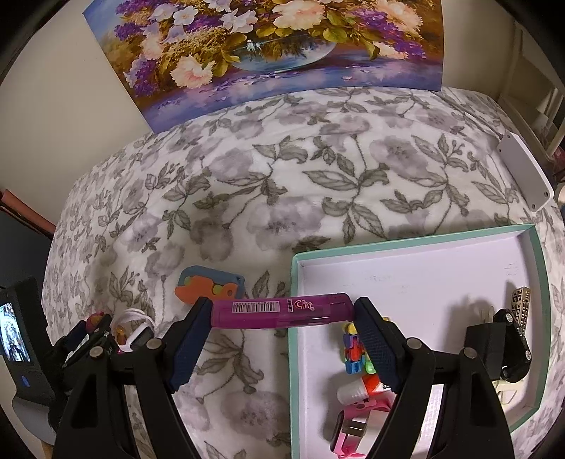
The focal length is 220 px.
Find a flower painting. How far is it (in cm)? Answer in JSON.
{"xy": [181, 85], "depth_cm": 28.2}
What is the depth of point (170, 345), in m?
0.067
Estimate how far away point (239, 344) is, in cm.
18.5
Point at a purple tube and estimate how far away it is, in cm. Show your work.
Position in the image: (297, 311)
Opposite edges: (281, 297), (283, 327)
Apparent size = sqrt((283 - 281)^2 + (327 - 297)^2) = 30 px
Actual size: about 1.6 cm
Depth = focal length * actual size / apparent size = 220 * 1.6 / 30 = 11.7 cm
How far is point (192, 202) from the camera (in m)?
0.256
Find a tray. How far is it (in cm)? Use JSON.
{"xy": [432, 284], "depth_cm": 15.9}
